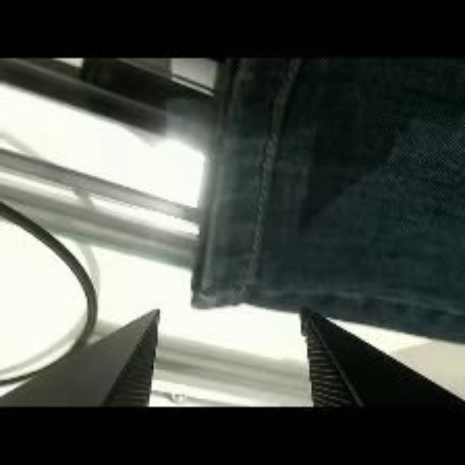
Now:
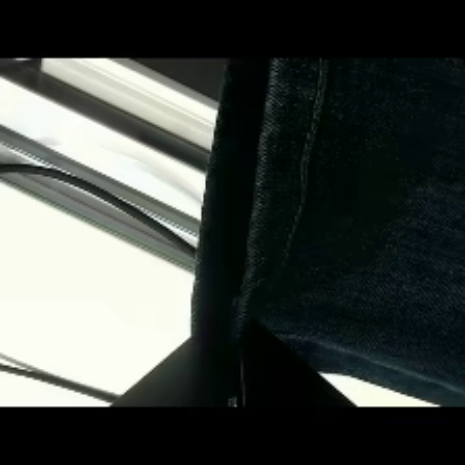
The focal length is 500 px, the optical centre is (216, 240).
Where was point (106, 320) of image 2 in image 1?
out of view
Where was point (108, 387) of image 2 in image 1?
out of view
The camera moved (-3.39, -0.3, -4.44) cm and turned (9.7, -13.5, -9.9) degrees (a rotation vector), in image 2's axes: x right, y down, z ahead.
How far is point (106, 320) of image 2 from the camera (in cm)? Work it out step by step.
In image 1: out of view, so can't triangulate
Depth ~ 30.1 cm
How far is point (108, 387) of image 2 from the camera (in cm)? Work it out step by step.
In image 1: out of view, so can't triangulate
Depth ~ 32.6 cm
